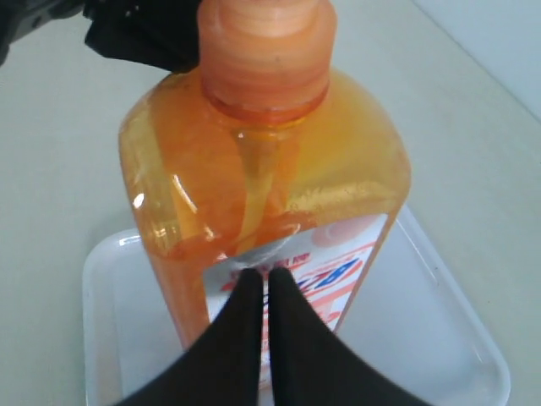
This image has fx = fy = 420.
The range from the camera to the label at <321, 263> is 136 millimeters.
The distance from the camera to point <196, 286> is 122 millimeters.
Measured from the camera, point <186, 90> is 123 millimeters away.
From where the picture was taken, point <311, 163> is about 112 millimeters away.
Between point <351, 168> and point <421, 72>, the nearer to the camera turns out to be point <351, 168>.
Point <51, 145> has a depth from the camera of 389 millimeters.
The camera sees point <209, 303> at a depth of 130 millimeters.
